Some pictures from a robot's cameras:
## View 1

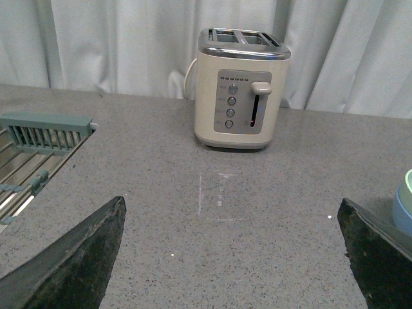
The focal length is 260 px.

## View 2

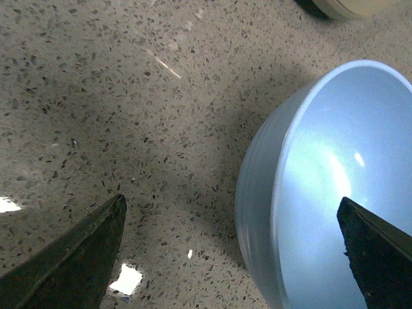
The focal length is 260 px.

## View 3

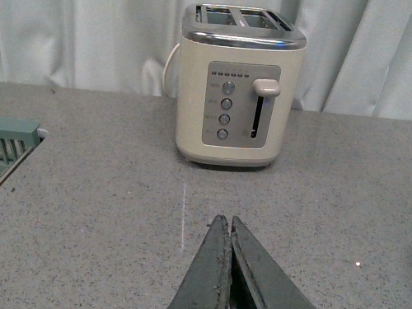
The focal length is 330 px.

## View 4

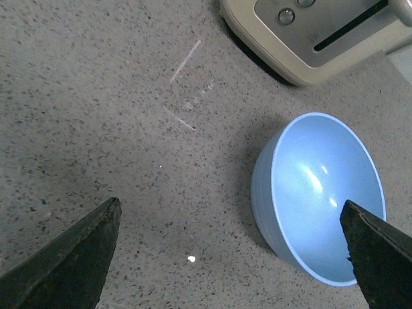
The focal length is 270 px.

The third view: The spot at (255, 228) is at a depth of fifteen inches.
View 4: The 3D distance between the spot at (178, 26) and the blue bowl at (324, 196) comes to nine inches.
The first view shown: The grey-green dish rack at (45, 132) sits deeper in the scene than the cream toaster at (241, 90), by seven inches.
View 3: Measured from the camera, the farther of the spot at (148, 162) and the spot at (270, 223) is the spot at (148, 162).
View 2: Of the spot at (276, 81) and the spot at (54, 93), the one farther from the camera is the spot at (276, 81).
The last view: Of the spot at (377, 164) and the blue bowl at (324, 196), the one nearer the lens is the blue bowl at (324, 196).
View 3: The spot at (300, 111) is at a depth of twenty-eight inches.
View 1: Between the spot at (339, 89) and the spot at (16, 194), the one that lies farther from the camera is the spot at (339, 89).
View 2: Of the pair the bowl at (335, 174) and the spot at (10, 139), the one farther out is the bowl at (335, 174).
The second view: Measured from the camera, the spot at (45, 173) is four inches away.
